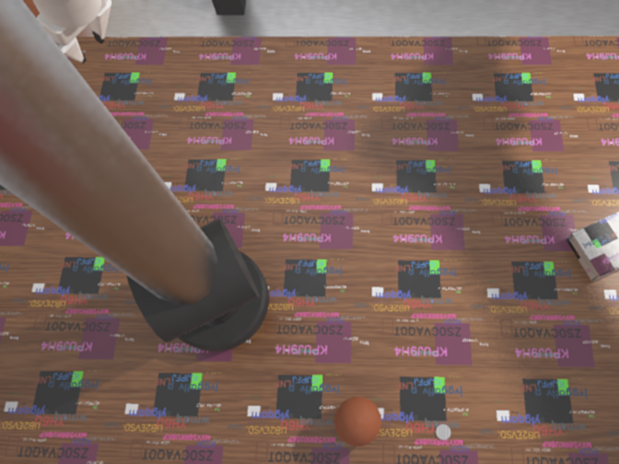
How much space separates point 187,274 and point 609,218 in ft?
1.82

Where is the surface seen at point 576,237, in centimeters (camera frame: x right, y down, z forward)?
(35.9, 0.8, 68.1)

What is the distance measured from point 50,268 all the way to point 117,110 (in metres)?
0.27

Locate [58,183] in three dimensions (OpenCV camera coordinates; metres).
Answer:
(-0.151, -0.029, 0.328)

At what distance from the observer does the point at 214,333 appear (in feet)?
2.21

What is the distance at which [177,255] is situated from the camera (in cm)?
47.7

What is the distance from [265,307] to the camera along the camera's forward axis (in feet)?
2.28

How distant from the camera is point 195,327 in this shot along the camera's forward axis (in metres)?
0.60

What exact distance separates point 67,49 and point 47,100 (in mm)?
391

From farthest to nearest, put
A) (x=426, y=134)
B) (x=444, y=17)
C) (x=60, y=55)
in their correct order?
1. (x=444, y=17)
2. (x=426, y=134)
3. (x=60, y=55)

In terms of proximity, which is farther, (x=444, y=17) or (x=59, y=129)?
(x=444, y=17)

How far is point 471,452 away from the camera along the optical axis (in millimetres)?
628

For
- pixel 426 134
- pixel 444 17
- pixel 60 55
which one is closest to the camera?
pixel 60 55

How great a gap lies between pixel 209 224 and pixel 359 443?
308 mm

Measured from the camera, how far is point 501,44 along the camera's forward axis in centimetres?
83.1

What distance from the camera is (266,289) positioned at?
0.70 meters

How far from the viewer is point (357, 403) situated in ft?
2.02

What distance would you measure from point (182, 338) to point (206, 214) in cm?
18.8

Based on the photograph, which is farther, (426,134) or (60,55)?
(426,134)

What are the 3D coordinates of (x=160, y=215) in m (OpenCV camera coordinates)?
(-0.118, -0.013, 0.426)

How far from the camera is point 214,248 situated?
0.58 meters

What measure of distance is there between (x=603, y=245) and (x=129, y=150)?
60.4 cm
